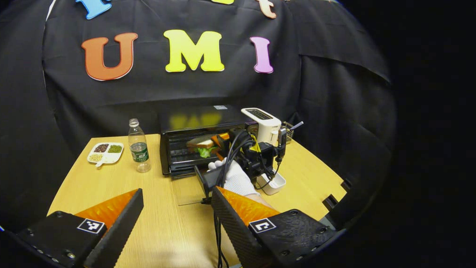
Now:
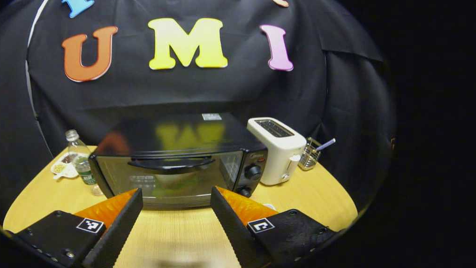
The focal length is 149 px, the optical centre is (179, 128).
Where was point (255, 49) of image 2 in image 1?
[245, 56]
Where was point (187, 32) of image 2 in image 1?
[195, 42]
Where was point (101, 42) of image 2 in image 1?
[123, 46]
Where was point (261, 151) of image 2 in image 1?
[256, 125]
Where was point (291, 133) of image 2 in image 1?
[271, 117]
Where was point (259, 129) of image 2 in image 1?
[249, 115]
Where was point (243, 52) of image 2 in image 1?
[236, 59]
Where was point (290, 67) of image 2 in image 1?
[270, 70]
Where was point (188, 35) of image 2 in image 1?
[195, 45]
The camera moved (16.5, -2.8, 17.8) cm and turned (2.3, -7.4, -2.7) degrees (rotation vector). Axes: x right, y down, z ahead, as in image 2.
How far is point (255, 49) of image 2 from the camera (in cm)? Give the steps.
In image 1: (245, 56)
Lens distortion: too large to triangulate
Estimated depth ≈ 55.6 cm
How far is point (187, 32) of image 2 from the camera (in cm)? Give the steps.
In image 1: (195, 42)
Lens distortion: too large to triangulate
Estimated depth ≈ 53.0 cm
